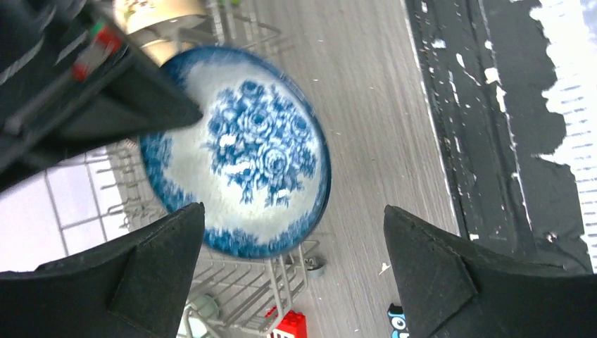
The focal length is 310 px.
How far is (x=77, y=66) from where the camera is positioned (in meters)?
0.104

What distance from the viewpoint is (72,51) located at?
0.099 meters

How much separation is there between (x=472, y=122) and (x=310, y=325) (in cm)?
39.1

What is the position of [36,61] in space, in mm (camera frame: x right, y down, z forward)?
(-82, -34, 94)

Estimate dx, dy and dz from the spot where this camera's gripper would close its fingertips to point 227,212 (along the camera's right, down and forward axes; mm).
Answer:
(-45, 10, 54)

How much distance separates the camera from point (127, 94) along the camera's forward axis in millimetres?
141

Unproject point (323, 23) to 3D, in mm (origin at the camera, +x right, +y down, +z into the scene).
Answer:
(32, -189, 388)

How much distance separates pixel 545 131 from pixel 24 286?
381 mm

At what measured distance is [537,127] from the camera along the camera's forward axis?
29.6cm

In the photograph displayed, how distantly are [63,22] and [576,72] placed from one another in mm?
376

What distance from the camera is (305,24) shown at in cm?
40.0

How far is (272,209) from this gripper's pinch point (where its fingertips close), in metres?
0.048

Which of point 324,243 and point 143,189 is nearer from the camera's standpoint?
point 324,243

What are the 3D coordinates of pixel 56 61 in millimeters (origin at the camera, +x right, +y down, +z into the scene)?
(-79, -36, 99)

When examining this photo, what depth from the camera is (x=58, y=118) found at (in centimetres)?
11.4

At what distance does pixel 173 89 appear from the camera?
0.159 meters

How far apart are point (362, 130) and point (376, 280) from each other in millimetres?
209

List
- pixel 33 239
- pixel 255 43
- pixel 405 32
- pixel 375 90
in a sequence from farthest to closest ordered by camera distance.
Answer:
pixel 33 239 → pixel 255 43 → pixel 375 90 → pixel 405 32

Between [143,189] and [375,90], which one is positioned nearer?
[375,90]

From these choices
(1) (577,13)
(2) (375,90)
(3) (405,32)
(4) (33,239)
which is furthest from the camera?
(4) (33,239)

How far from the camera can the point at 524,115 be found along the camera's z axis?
0.299 m

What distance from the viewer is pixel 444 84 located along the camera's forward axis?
13.07 inches

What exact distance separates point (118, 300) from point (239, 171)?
136 mm

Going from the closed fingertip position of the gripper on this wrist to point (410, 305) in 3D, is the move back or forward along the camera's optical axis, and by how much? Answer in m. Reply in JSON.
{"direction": "back", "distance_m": 0.035}

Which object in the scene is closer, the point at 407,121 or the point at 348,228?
the point at 407,121

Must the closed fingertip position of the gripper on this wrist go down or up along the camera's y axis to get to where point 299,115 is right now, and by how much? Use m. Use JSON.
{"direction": "up", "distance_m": 0.050}
